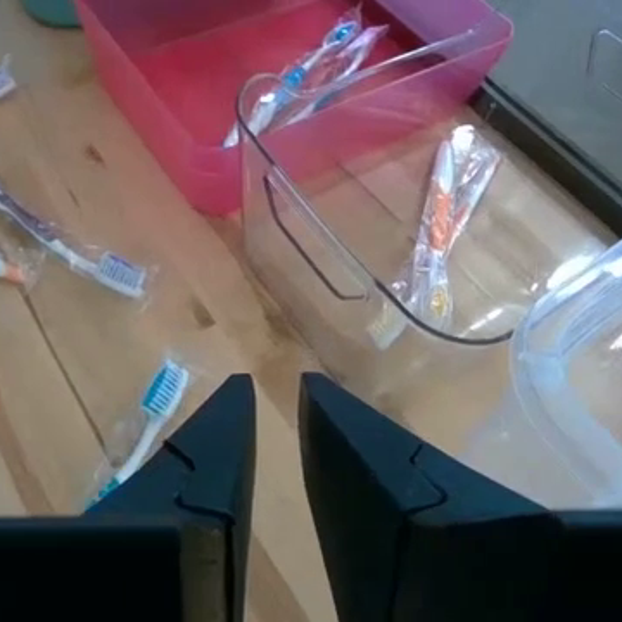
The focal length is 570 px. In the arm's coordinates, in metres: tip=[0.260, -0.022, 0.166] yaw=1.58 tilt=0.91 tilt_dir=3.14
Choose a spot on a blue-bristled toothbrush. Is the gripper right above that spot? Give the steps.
Blue-bristled toothbrush: pixel (165, 391)
Where the gripper would land: (249, 548)
Gap right in the image ≈ -0.042 m
Gap up in the image ≈ 0.072 m
Image right, in the arm's axes = (cos(yaw), sin(yaw)) = (cos(1.58), sin(1.58)) = (-0.009, 1.000)
Image up, in the arm's axes = (-sin(yaw), cos(yaw)) = (-1.000, -0.009)
Move = gap right * image right + gap up * image up = -0.042 * (-0.009, 1.000) + 0.072 * (-1.000, -0.009) = (-0.072, -0.043) m
Target = tip + move = (0.260, -0.022) + (-0.072, -0.043) = (0.188, -0.065) m
Length of the move = sqrt((-0.072)^2 + (-0.043)^2) = 0.084 m
Lined up (within 0.02 m)? 0.084 >= 0.02, so no
